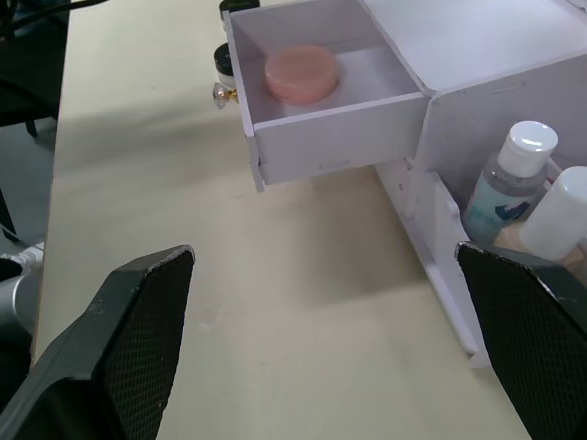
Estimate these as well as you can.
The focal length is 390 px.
**Question:** Tell me: the spot at <351, 125> or the spot at <397, 255>, which is nearer the camera?
**Answer:** spot at <351, 125>

**Question:** Tell me: the spot at <567, 304> or the spot at <474, 118>, which is nearer the camera?
**Answer:** spot at <567, 304>

**Question:** Tell me: the spot at <311, 164> or the spot at <58, 132>, which is nearer the camera?
**Answer:** spot at <311, 164>

